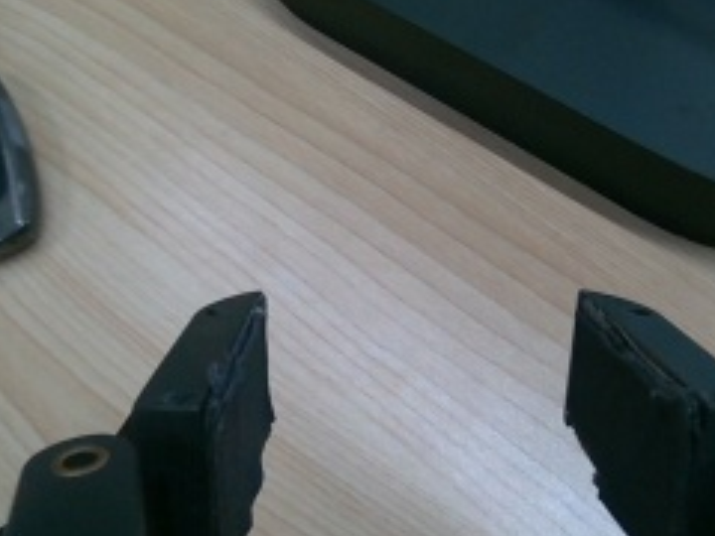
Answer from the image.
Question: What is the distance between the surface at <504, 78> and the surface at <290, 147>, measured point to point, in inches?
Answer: Roughly 3.1 in in a straight line.

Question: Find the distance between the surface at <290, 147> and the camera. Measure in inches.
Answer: Roughly 9.4 in from the viewpoint.

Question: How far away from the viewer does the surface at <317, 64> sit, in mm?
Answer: That's 258 mm.

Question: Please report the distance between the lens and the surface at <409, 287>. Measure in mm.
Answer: Somewhere near 209 mm.

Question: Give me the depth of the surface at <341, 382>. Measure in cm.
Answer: 19.4 cm or so.

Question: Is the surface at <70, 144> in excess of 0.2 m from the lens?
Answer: Yes.

